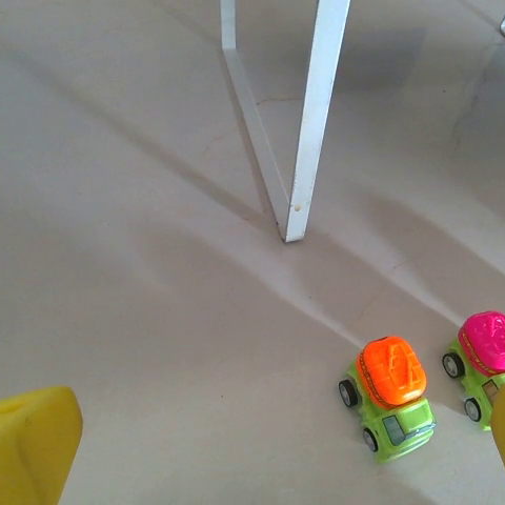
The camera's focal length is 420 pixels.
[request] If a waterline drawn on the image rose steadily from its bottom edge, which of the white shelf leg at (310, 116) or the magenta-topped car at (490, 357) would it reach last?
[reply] The white shelf leg
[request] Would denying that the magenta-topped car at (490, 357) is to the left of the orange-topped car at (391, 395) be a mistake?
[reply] No
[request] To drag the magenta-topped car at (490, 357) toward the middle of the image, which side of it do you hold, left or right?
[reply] Left
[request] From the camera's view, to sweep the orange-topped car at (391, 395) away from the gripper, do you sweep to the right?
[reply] Yes
